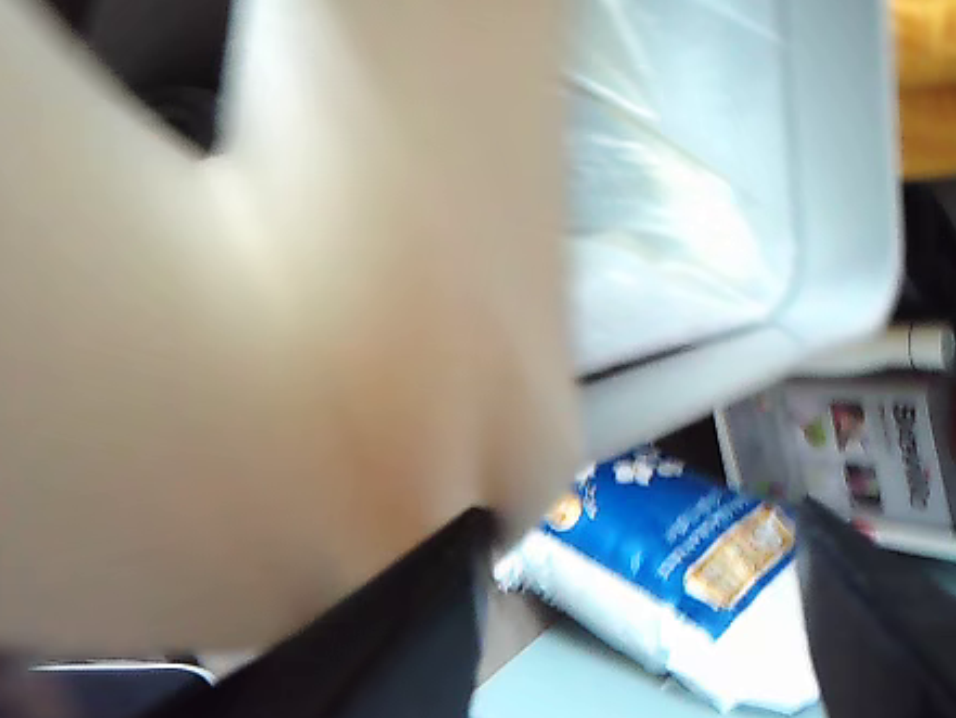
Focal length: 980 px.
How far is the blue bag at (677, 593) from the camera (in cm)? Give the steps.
Physical size: about 21.2 cm
Endpoints: (639, 663), (735, 491)
Size in the image = sqrt((735 - 639)^2 + (663 - 491)^2) = 197 px
Distance from the camera = focal length * physical size / size in the image = 980 * 21.2 / 197 = 105.5 cm
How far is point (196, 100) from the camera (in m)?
0.37
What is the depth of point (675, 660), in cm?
97.8
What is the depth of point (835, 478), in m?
1.10
